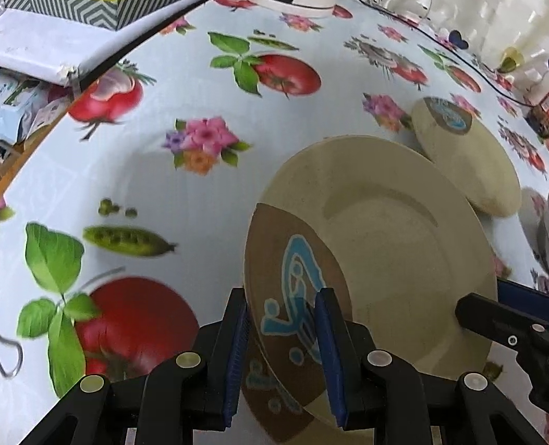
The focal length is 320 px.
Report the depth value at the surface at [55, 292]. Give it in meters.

0.139

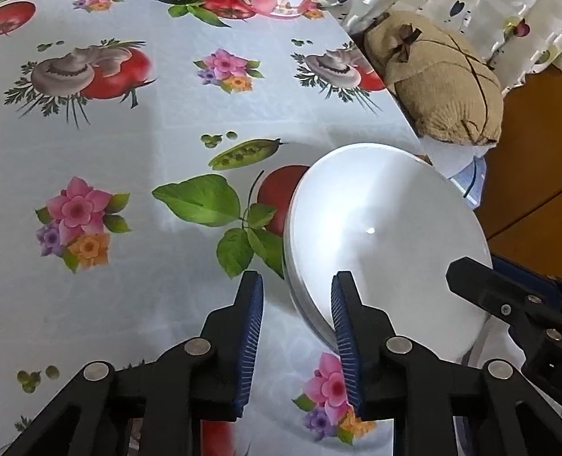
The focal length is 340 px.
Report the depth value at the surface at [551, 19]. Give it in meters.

0.431

